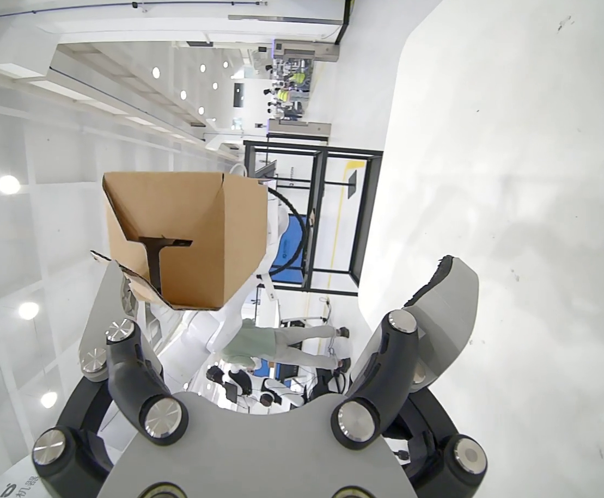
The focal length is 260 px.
the carton at x=208, y=232 depth: 0.15 metres.
the point at x=32, y=197 camera range: 2.69 metres.
the point at x=1, y=144 depth: 2.31 metres.
depth to the point at x=10, y=224: 2.47 metres.
point-to-point distance the carton at x=208, y=232–the point at x=251, y=93: 6.32 metres.
lens-to-point at x=42, y=303 distance: 2.88 metres.
